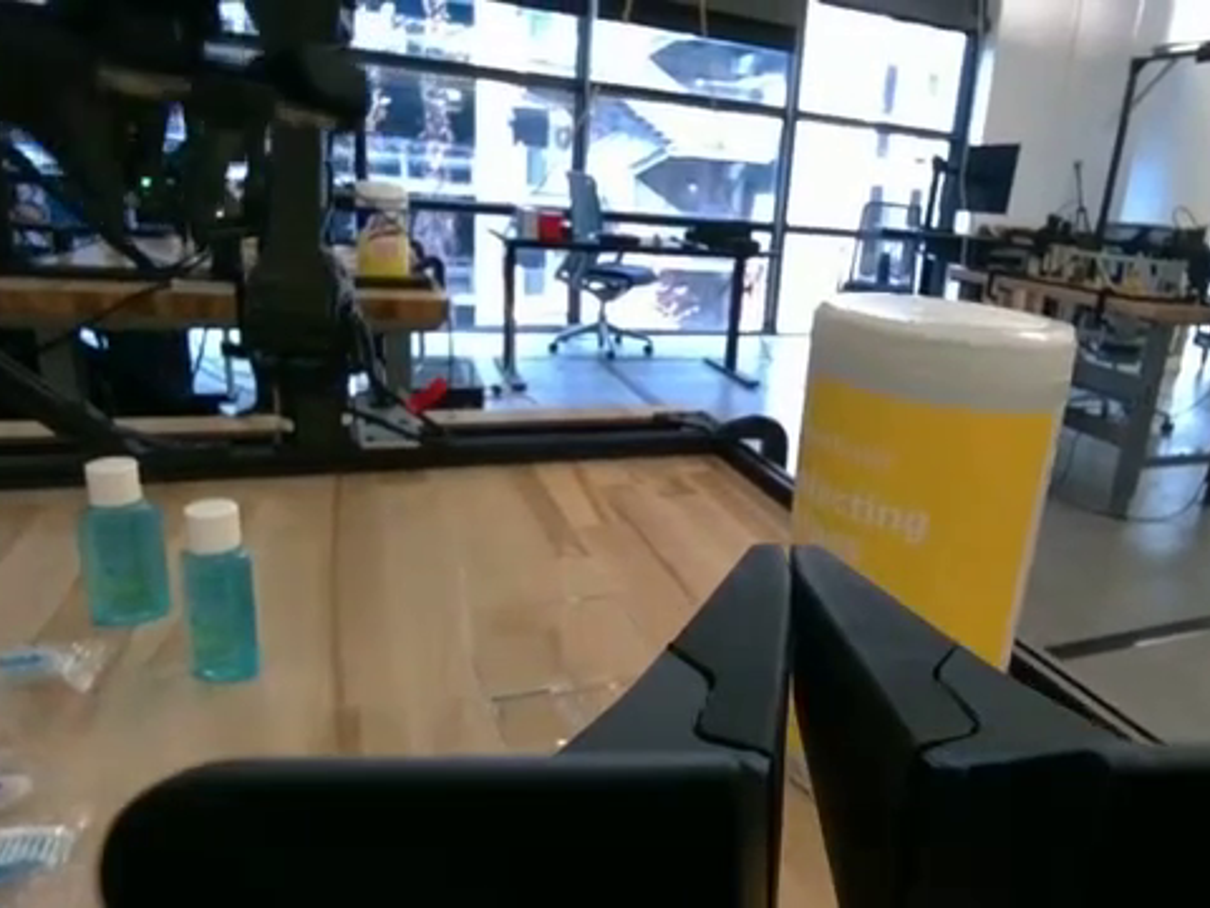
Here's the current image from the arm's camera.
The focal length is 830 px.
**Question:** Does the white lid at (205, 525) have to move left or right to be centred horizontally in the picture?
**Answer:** right

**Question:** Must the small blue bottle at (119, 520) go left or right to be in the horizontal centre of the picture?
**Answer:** right

